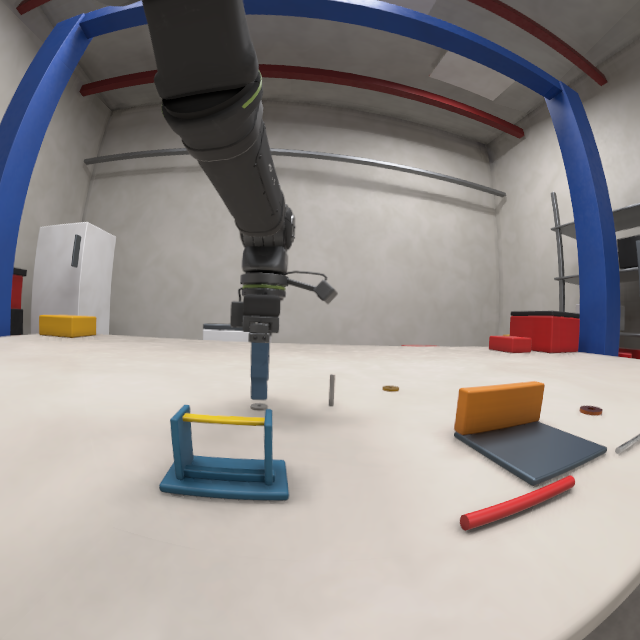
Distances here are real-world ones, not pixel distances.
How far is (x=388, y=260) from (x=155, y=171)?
326.8cm

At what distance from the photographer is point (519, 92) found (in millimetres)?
2563

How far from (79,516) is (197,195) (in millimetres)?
3893

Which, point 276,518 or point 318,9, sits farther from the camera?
point 318,9

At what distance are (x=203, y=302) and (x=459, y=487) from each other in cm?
354.1

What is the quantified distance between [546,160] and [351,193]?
8.865 ft

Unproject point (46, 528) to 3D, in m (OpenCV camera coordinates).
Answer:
(-0.169, 0.129, 0.102)

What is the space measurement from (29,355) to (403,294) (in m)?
3.73

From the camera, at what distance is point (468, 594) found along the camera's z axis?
0.10 m

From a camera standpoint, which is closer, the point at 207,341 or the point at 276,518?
the point at 276,518

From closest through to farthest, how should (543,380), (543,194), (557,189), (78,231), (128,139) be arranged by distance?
1. (543,380)
2. (78,231)
3. (557,189)
4. (543,194)
5. (128,139)

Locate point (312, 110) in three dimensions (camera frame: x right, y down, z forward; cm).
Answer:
(-10.4, -291.2, 356.8)

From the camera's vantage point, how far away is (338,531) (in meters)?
0.16

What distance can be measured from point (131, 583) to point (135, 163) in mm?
4521

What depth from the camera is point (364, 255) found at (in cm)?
369.3

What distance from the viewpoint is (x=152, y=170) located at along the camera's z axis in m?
3.26

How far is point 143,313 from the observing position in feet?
10.80

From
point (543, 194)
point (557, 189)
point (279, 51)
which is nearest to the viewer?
point (279, 51)

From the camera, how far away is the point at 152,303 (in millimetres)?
3310

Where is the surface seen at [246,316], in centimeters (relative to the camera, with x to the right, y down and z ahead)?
(-9.2, -0.4, 37.6)

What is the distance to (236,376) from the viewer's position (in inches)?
25.74

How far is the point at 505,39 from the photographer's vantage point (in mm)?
1805

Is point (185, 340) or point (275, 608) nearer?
point (275, 608)
